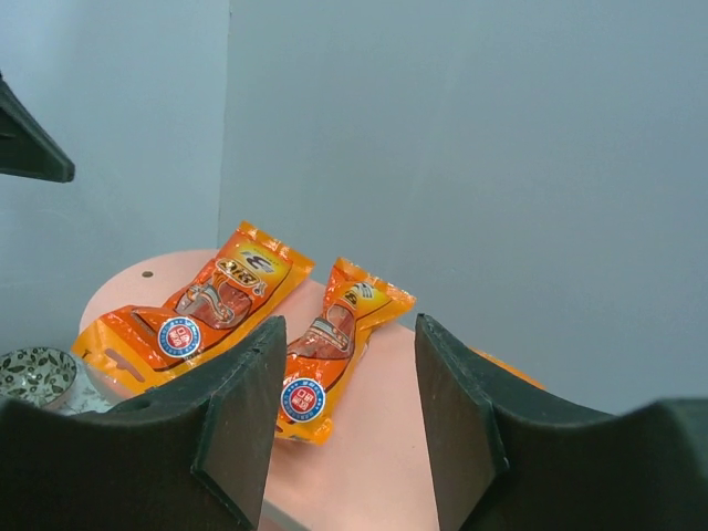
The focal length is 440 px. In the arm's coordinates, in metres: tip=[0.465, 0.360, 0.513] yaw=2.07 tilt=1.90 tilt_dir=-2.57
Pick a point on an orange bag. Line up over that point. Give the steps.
Orange bag: at (360, 301)
Spot straight below the gripper: (297, 526)
Error right in the image: about 0.023 m
Error up in the image: about 0.144 m
Image right, in the arm's axes = (cos(yaw), sin(yaw)) = (cos(2.07), sin(2.07)) = (-0.479, 0.878)
Image up, in the arm's axes = (-sin(yaw), cos(yaw)) = (-0.878, -0.479)
Move = error right * image right + error up * image up = 0.023 * (-0.479, 0.878) + 0.144 * (-0.878, -0.479) = (-0.137, -0.049) m
Goal = tip + move = (0.465, 0.360) + (-0.137, -0.049) = (0.328, 0.311) m
Length of the move = sqrt((-0.137)^2 + (-0.049)^2) = 0.145 m
Lined up before the move (within 0.02 m)? 0.145 >= 0.02, so no
